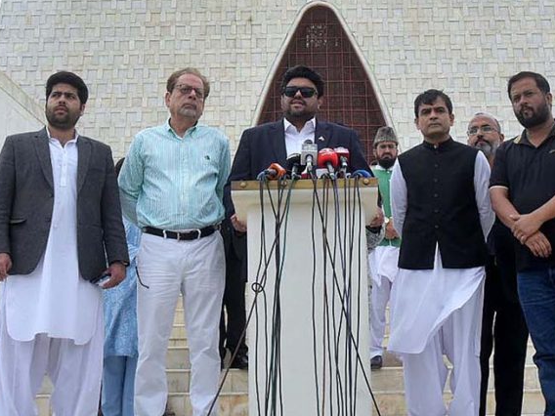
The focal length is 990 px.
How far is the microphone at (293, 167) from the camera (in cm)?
311.5
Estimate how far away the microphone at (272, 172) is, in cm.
300.4
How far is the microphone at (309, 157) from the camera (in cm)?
306.1
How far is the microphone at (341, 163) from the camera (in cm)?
311.3
